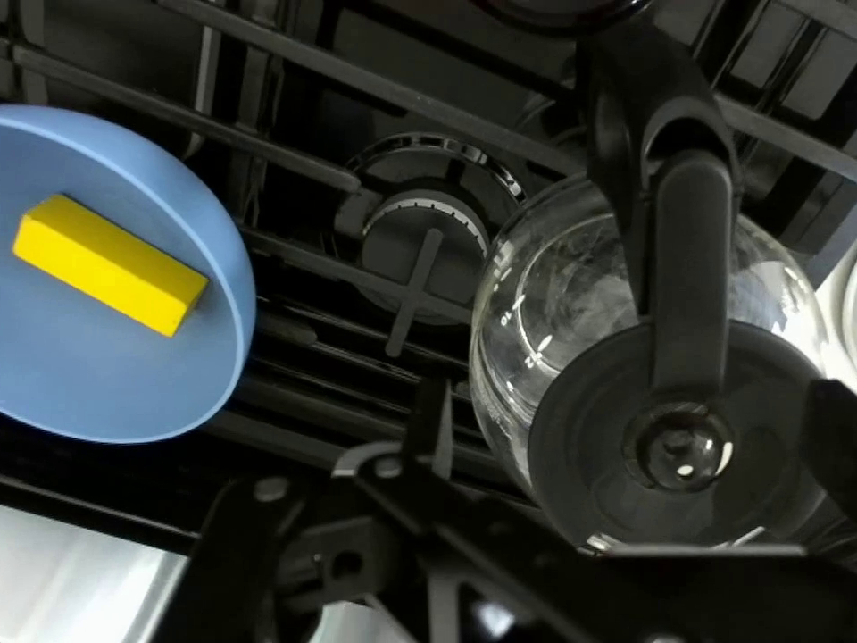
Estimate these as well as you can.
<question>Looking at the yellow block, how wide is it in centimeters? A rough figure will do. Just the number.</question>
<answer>4</answer>
